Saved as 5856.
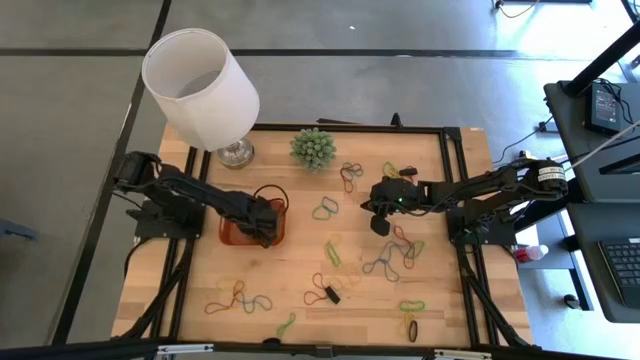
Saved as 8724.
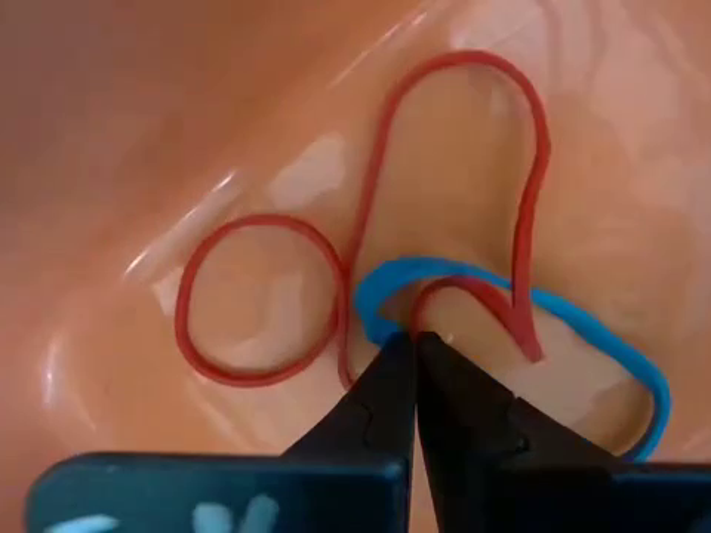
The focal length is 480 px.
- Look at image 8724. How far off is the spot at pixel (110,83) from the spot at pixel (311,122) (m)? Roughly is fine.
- 0.04 m
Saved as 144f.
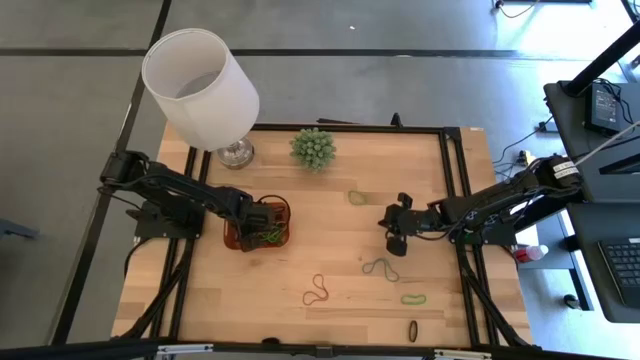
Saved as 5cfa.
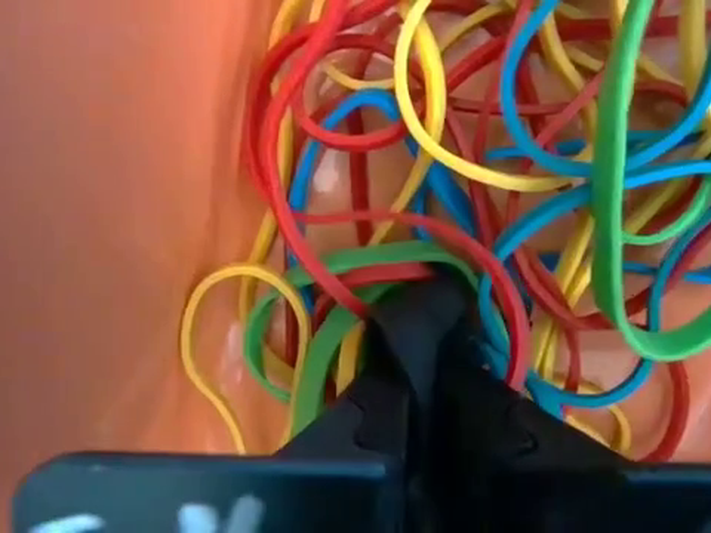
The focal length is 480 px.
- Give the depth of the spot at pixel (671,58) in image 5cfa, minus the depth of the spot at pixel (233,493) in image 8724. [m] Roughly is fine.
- 0.05 m
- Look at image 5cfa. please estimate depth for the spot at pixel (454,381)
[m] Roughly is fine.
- 0.08 m
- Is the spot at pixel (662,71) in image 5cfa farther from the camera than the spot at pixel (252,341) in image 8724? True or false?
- False
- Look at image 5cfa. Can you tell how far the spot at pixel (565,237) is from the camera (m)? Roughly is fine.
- 0.10 m
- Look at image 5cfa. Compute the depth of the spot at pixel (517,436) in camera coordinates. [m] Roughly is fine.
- 0.06 m
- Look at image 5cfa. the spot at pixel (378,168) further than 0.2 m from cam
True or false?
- False
